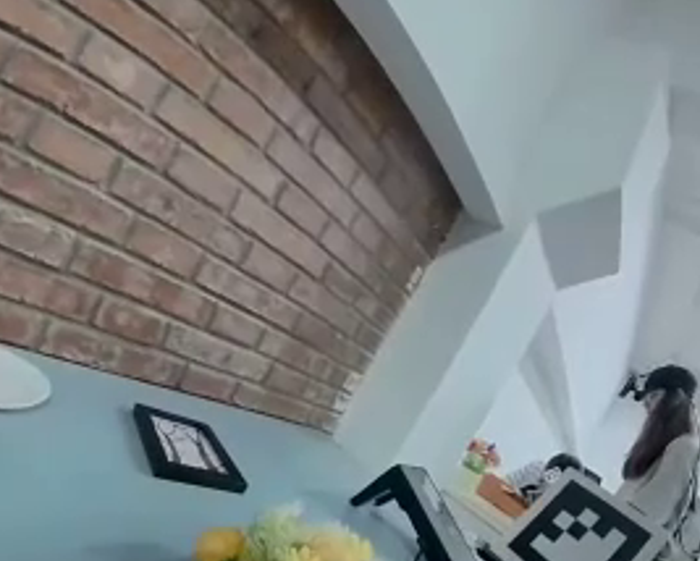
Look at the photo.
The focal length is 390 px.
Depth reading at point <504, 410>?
It's about 200.4 centimetres away.
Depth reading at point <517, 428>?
It's about 232.5 centimetres away.
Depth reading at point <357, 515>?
It's about 50.8 centimetres away.
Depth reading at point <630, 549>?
It's about 12.8 centimetres away.
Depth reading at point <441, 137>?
It's about 81.3 centimetres away.
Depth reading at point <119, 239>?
It's about 51.8 centimetres away.
